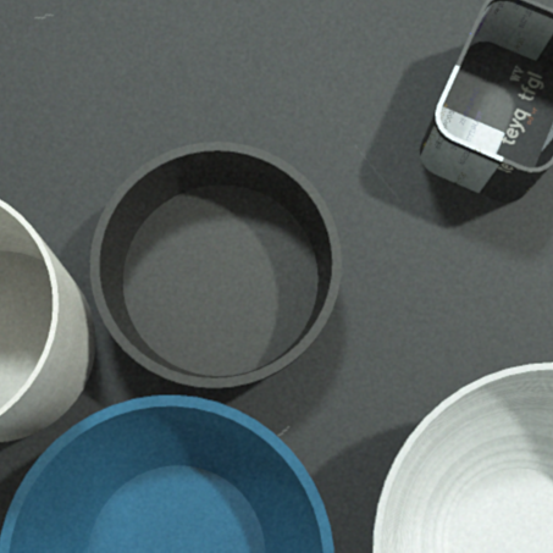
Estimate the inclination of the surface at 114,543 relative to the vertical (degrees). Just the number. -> 90
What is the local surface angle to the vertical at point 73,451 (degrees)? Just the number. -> 19
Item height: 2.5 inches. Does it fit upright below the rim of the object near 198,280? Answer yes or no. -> No
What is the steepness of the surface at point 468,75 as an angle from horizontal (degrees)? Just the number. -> 0
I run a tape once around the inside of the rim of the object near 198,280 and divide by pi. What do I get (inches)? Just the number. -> 4.0
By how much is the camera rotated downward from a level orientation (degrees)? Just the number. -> 79
